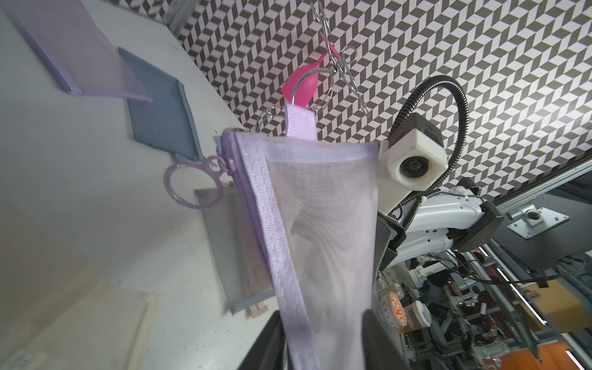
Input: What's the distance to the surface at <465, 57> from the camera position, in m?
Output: 0.540 metres
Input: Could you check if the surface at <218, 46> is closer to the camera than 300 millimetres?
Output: No
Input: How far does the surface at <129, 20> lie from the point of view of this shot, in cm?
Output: 49.0 centimetres
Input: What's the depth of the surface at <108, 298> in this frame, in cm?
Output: 23.2 centimetres
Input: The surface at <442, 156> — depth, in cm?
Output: 14.8 centimetres
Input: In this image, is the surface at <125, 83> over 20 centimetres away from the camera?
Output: Yes
